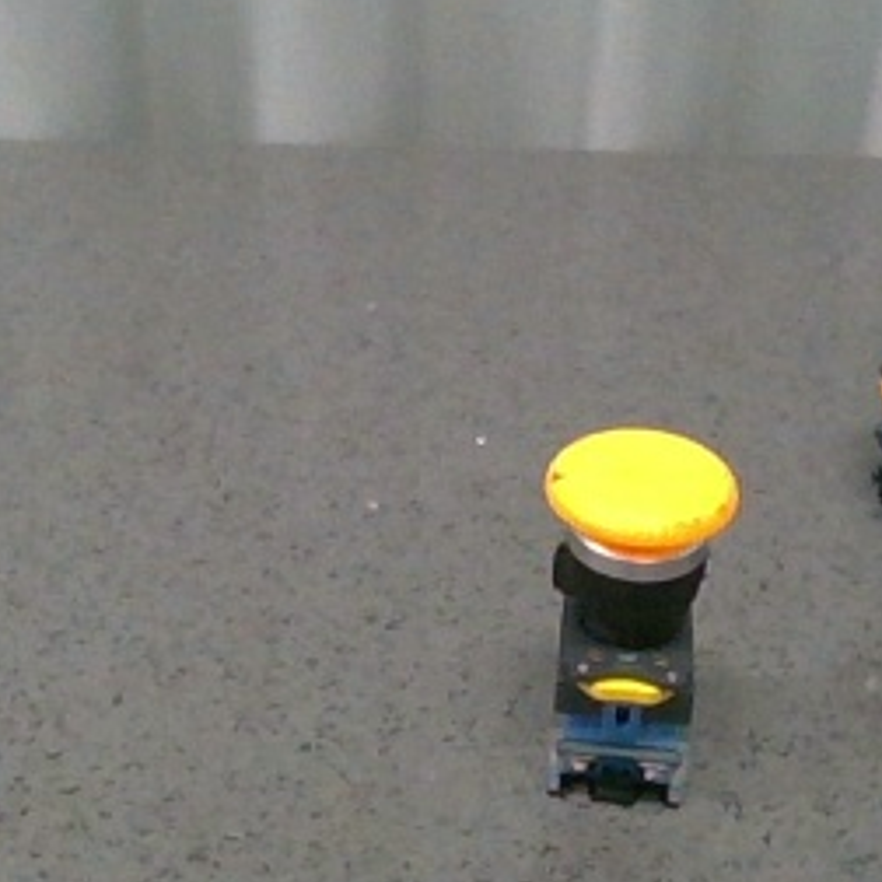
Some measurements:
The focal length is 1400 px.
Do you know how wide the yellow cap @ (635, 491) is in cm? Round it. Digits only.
4
